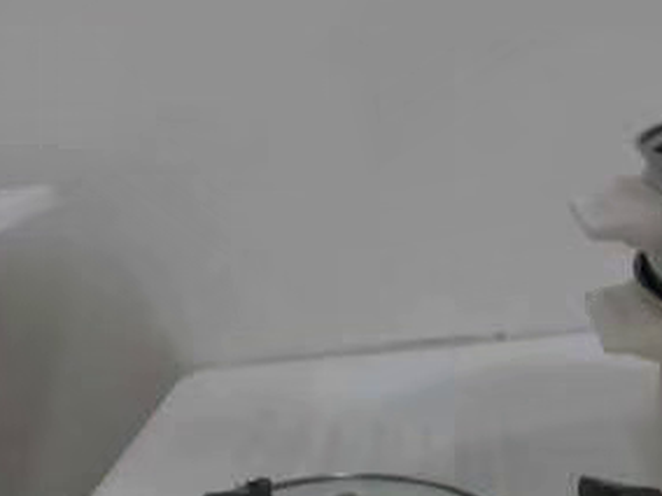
Out of pixel (357, 331) and pixel (530, 424), which one is the farther away?
=> pixel (357, 331)
distance from camera to pixel (215, 236)? Round it. Don't use digits.
=> seventy-five centimetres
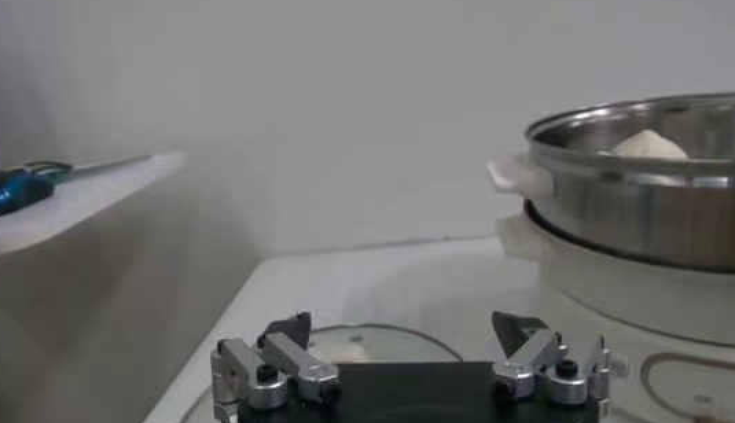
Out of pixel (500, 225) and pixel (719, 279), which one is the farther away?
=> pixel (500, 225)
distance from camera to pixel (715, 250)? Round it. Don't use digits.
=> twenty-seven centimetres
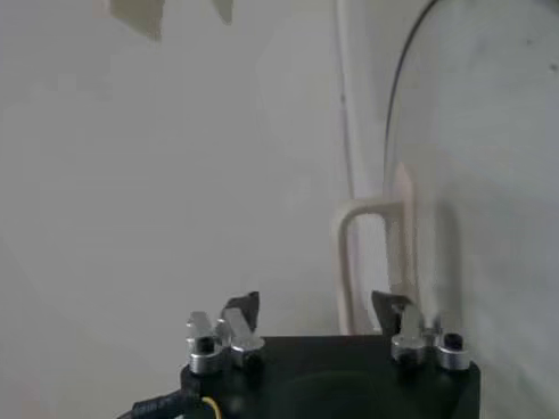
Out of pixel (284, 245) and pixel (360, 68), which one is the farther away?
=> pixel (284, 245)
distance from camera to pixel (24, 104)? Round it. Don't use digits.
=> fifty-eight centimetres
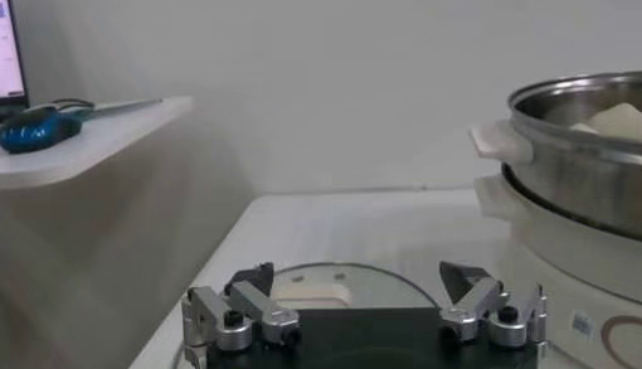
Out of pixel (614, 107) and the steamer at (609, 178), which one is the farther away?
=> pixel (614, 107)
distance from camera to pixel (317, 37)? Round it. Don't use digits.
=> sixty-eight centimetres
